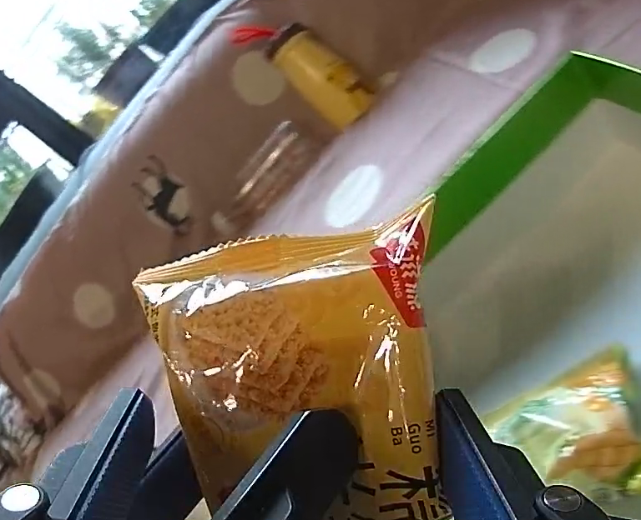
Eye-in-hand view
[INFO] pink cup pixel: Pink cup not visible
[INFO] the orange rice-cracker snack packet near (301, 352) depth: 10.8 cm
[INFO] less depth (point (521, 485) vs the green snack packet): Point (521, 485)
